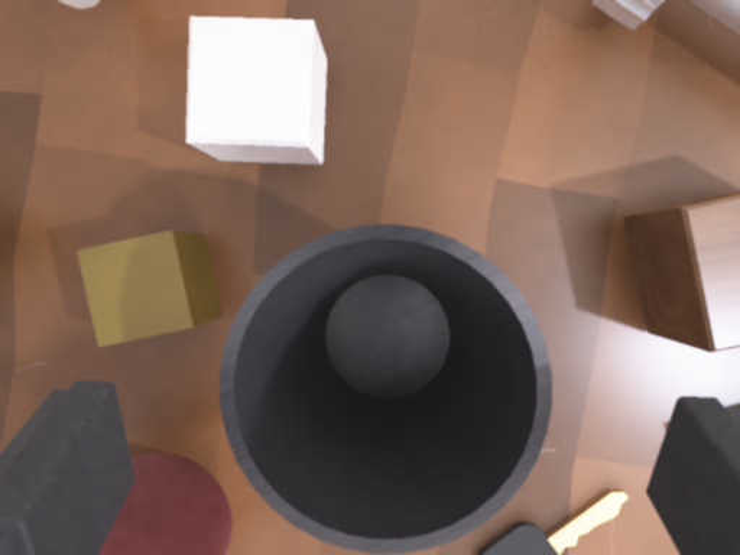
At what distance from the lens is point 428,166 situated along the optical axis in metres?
0.189

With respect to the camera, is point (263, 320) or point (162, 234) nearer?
point (263, 320)

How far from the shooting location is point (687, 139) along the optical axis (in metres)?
0.185

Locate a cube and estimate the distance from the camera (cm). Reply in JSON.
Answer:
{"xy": [149, 285], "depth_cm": 16.5}

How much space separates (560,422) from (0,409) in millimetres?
193

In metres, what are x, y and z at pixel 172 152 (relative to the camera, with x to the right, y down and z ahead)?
(-0.067, -0.042, 0.192)

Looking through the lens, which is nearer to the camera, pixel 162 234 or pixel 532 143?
pixel 162 234

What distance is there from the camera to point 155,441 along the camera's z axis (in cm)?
19.6

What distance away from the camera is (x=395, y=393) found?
188 mm

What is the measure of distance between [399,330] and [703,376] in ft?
0.334

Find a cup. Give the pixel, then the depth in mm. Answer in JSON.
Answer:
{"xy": [385, 389], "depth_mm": 188}

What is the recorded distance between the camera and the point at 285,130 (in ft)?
0.510

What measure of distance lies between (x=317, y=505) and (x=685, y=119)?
16.5 cm

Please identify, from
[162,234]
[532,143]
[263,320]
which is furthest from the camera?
[532,143]

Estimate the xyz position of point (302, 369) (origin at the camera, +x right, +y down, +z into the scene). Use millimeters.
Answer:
(-19, 26, 161)

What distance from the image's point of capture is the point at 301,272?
121mm

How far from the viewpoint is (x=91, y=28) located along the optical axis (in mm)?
191

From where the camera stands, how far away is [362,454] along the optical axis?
5.86 inches

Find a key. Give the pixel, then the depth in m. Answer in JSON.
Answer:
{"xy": [561, 538], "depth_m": 0.189}

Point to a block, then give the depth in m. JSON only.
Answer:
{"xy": [256, 90], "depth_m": 0.155}

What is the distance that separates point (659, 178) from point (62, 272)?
203 millimetres
